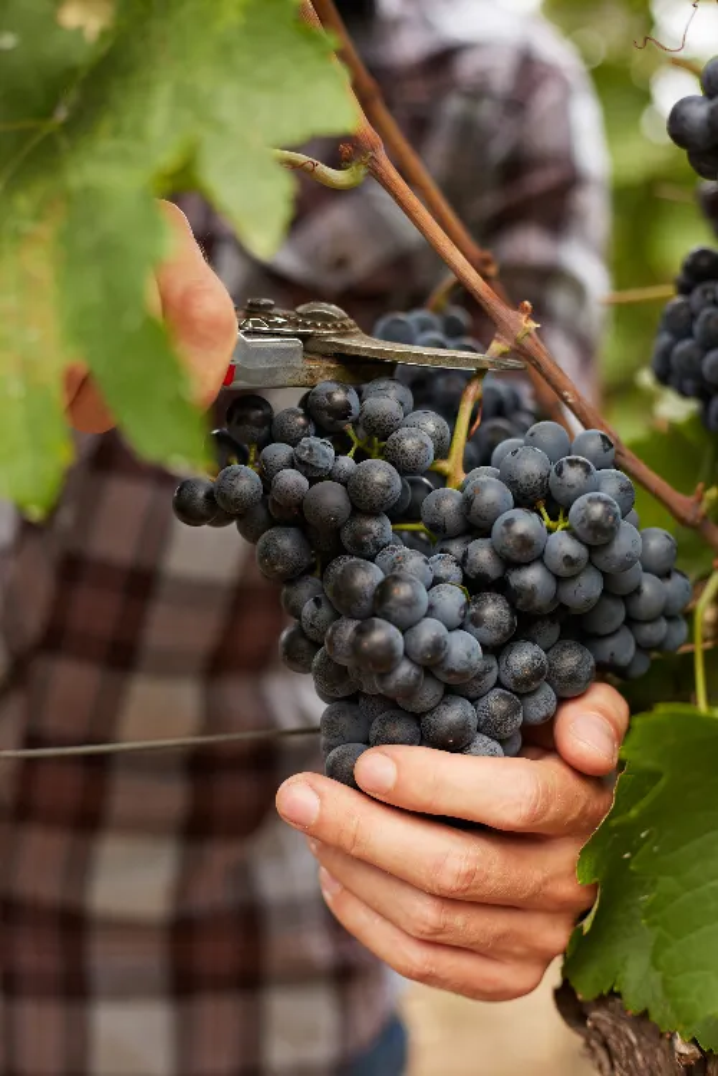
**Question:** Any idea how wide the bunch of dark grapes at (450, 598) is in centimetres? Tell me briefly.
**Answer:** Around 15.6cm across.

**Question:** how far apart the pruning shears at (328, 350) and the bunch of dark grapes at (450, 598)
Give it in centimetres. Tell me briefly.
**Answer:** Around 8.4cm, point to point.

**Question:** What depth does the camera see the pruning shears at (328, 350) at in centimetres? Tell me briefly.
**Answer:** About 50.7cm.

